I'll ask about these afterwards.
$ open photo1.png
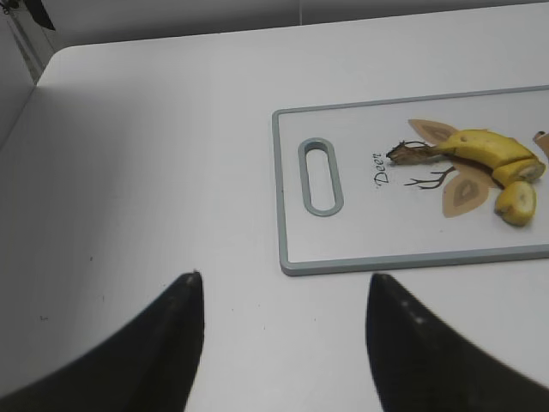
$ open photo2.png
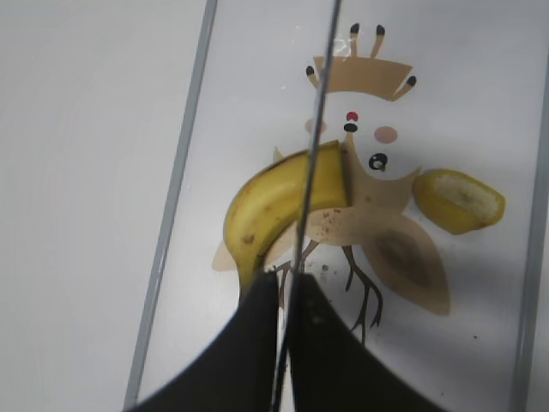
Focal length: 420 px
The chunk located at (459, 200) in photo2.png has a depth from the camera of 8.9 inches.
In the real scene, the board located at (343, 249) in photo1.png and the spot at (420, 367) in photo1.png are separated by 12.3 inches, point to point.
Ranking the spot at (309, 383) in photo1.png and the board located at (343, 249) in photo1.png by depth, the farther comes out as the board located at (343, 249) in photo1.png.
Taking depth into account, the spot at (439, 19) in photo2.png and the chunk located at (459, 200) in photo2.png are 4.6 inches apart.
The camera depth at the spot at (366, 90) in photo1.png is 21.4 inches.
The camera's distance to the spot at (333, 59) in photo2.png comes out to 10.5 inches.
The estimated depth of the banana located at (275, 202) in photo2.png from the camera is 9.2 inches.
